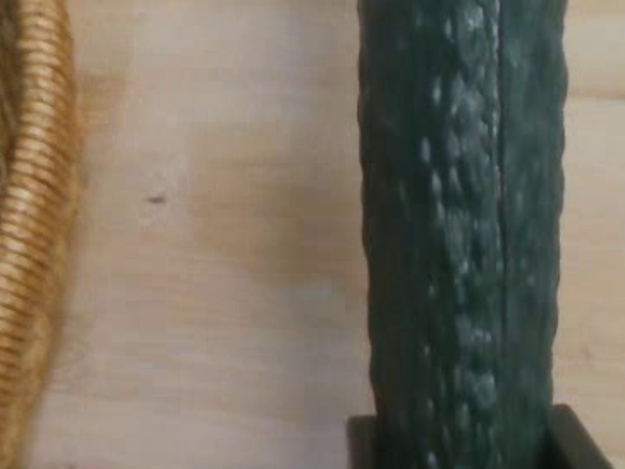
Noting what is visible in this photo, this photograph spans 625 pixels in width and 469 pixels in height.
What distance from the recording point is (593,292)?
26.8cm

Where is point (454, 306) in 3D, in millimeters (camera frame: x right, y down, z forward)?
(22, 11, 159)

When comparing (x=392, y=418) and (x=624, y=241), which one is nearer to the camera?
(x=392, y=418)

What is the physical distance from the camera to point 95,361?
28.2cm

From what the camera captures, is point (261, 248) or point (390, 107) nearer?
point (390, 107)

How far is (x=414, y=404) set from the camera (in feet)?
0.529

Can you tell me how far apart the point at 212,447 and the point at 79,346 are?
0.047 m

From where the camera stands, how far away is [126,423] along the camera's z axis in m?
0.277

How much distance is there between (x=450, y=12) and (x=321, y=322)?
5.20 inches

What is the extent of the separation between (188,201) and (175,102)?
30 millimetres

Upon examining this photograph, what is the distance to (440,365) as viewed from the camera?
0.524 feet

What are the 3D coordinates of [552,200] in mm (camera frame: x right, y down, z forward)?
(38, -5, 166)

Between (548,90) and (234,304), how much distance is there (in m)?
0.136

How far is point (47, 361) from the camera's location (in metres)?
0.284

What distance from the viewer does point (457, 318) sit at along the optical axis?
0.522ft

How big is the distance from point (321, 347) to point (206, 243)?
0.143ft

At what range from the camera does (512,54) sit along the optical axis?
160mm

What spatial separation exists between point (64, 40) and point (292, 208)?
0.075 metres

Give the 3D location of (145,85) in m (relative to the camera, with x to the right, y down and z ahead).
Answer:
(-0.048, -0.043, 0.300)

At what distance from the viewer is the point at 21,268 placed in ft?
0.757

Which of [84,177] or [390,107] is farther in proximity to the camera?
[84,177]
